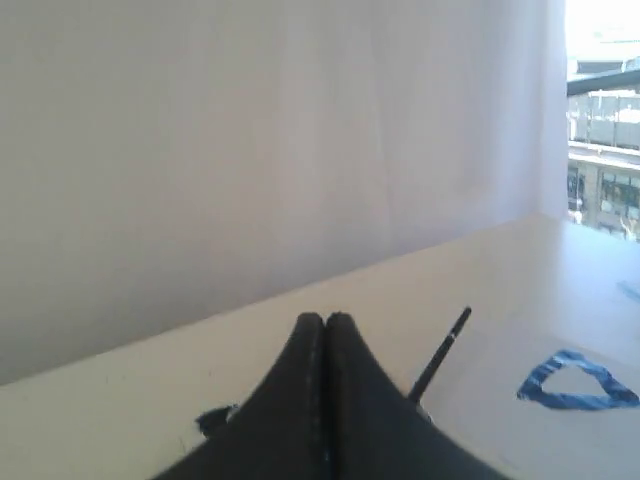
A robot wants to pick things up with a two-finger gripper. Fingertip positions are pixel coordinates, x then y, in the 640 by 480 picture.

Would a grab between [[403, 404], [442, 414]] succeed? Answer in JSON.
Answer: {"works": false, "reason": "slips"}

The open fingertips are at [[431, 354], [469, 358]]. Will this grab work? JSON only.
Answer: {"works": true}

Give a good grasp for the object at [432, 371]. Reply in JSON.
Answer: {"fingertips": [[431, 353], [463, 369]]}

